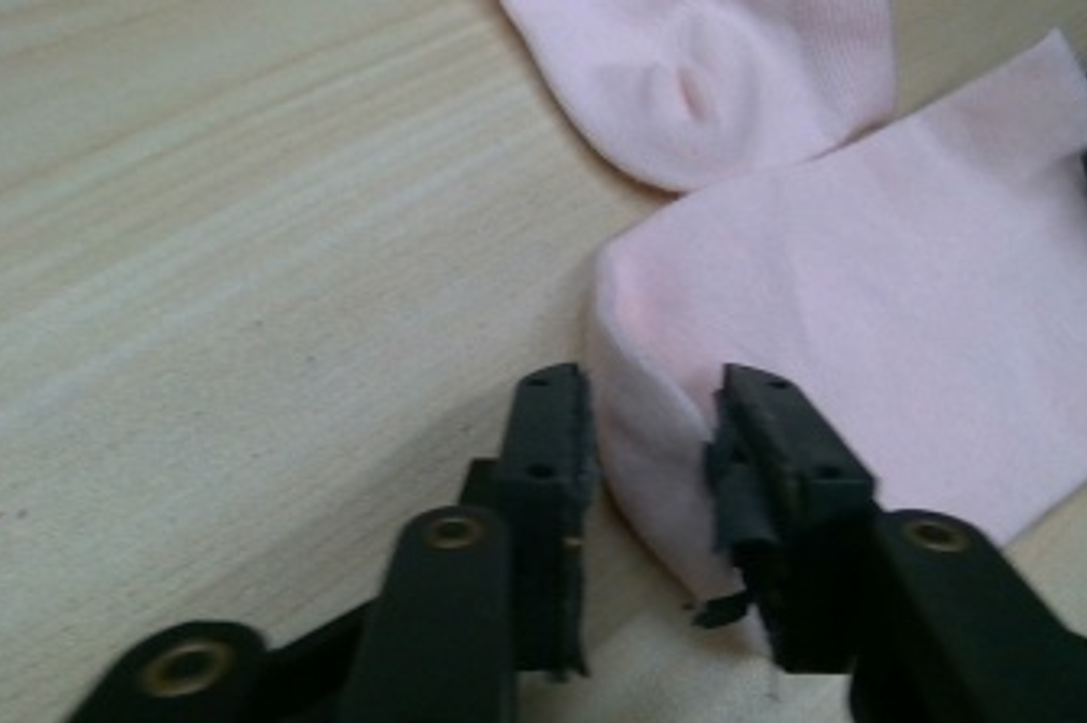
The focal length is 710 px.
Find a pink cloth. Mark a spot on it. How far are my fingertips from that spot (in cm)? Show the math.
Where the fingertips would meet: at (650, 436), depth ≈ 11.4 cm
Pink cloth: at (997, 338), depth ≈ 14.0 cm
Forward = object depth - fingertip depth = 14.0 - 11.4 = 2.6 cm
Right of the fingertips ≈ 7.2 cm
Down from the fingertips ≈ -1.8 cm
Straight-line distance = √(forward² + right² + down²) = √(2.6² + 7.2² + (-1.8)²) = 7.9 cm
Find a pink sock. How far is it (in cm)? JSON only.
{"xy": [712, 89], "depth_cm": 13.8}
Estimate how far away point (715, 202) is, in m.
0.126
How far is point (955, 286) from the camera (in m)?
0.142
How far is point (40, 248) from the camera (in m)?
0.108
